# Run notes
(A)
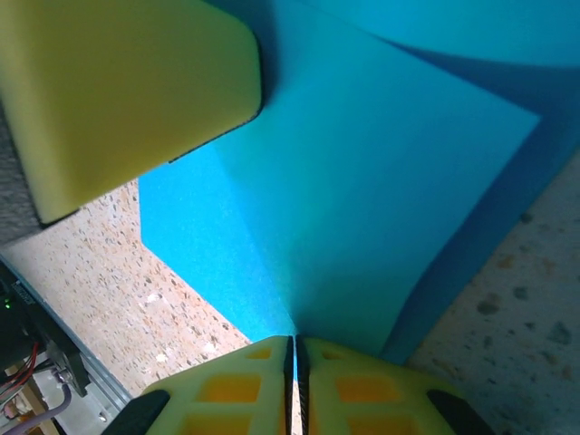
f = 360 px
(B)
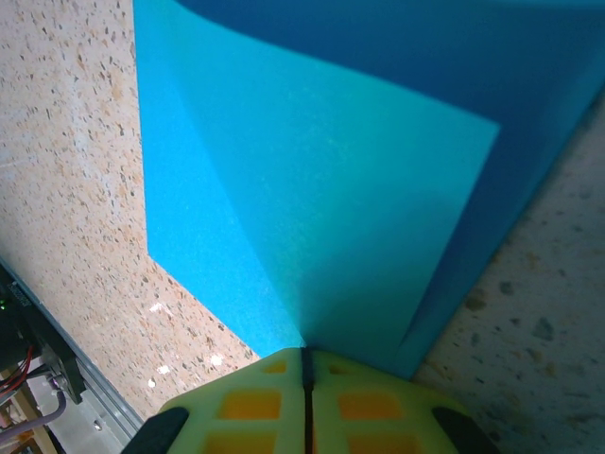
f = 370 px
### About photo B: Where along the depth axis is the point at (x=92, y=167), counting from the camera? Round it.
Roughly 14 centimeters.

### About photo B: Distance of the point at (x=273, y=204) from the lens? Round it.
Roughly 8 centimeters.

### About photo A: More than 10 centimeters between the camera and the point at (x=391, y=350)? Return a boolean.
False

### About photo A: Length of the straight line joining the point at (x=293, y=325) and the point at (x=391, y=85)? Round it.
Roughly 6 centimeters.

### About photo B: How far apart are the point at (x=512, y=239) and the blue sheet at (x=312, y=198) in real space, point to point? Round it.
Roughly 4 centimeters.

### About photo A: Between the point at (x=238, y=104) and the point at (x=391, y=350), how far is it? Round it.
Roughly 6 centimeters.

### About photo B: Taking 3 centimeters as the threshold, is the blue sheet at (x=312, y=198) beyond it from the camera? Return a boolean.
True

